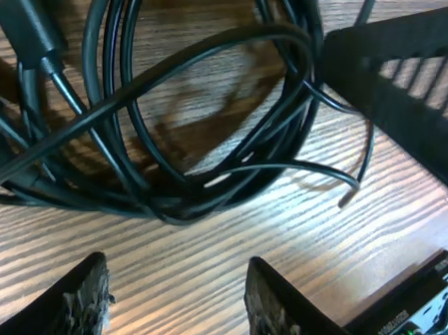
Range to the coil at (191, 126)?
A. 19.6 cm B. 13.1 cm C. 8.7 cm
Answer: B
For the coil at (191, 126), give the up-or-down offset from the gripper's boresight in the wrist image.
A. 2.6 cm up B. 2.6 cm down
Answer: A
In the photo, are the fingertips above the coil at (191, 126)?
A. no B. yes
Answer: A
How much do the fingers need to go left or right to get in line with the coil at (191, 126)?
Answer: 0.5 cm to the right.
